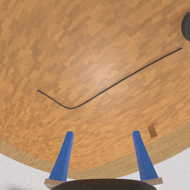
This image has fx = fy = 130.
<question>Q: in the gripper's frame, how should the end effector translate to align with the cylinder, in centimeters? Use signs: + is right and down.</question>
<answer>[20.8, 27.9]</answer>
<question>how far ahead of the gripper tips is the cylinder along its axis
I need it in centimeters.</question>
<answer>24.2</answer>
